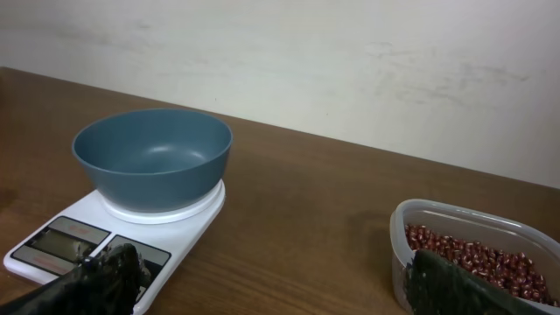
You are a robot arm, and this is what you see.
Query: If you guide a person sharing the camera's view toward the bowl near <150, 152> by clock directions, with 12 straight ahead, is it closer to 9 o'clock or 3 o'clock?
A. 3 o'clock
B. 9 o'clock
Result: B
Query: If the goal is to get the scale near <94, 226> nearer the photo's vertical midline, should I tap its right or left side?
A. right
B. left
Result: B
